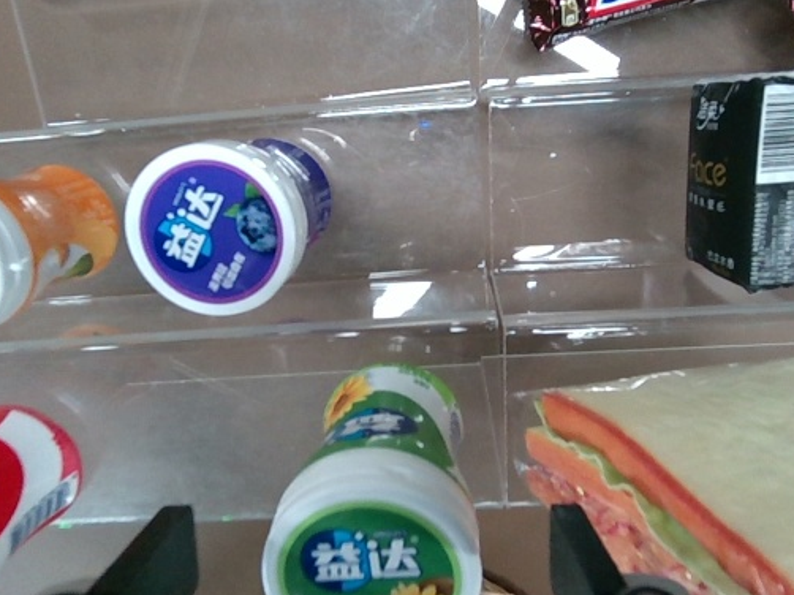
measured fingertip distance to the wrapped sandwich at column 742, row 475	0.095 meters.
